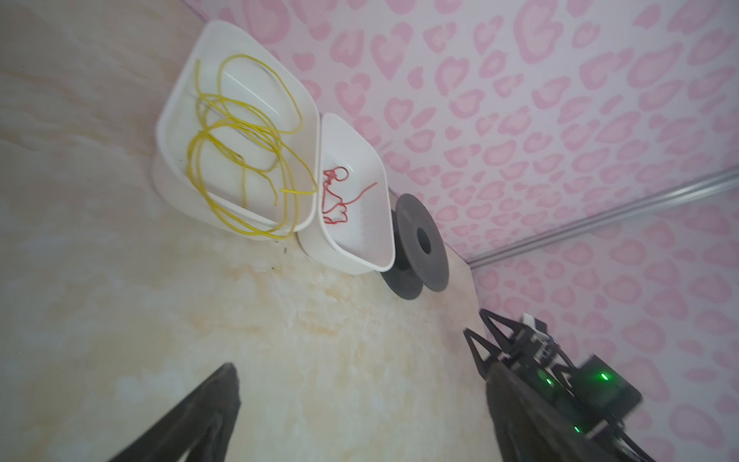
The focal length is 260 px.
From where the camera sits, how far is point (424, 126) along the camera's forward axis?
549 mm

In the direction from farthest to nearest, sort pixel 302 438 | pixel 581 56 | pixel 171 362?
pixel 581 56, pixel 302 438, pixel 171 362

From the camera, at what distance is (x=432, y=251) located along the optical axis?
21.58 inches

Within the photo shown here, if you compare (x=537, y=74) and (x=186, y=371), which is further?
(x=537, y=74)

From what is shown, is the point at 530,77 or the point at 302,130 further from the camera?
the point at 530,77

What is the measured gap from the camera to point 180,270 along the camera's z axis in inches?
9.54

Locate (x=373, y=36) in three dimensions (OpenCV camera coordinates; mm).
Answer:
(23, -297, 422)

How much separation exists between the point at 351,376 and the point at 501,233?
2.310 feet

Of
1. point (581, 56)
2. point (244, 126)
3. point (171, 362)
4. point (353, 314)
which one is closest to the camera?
point (171, 362)

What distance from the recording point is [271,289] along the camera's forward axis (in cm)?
30.7

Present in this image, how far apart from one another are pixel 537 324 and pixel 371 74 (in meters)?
0.543

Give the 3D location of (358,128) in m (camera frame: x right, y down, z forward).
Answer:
(-0.002, -0.204, 0.550)

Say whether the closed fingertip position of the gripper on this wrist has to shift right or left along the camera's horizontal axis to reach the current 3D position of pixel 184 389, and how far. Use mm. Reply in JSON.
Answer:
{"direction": "left", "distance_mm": 144}

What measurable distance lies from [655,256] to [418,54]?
0.784 meters

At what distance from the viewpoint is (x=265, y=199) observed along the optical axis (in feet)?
1.116

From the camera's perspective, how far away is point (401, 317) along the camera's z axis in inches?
19.34

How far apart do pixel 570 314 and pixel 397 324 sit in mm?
603

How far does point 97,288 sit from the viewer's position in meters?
0.196

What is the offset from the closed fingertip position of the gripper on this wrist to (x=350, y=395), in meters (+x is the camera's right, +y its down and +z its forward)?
(-0.011, 0.150, 0.244)

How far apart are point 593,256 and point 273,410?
0.921 meters

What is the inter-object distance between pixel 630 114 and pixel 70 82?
0.871 metres

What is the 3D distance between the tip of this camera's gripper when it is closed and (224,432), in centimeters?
4.6

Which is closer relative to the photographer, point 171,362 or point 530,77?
point 171,362

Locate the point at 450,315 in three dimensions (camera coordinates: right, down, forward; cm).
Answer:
(23.1, 20.2, 66.2)

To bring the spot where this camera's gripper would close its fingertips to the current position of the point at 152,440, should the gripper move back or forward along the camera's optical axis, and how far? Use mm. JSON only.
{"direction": "back", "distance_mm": 31}

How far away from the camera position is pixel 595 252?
0.755 metres

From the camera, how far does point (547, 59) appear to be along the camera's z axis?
1.484 ft
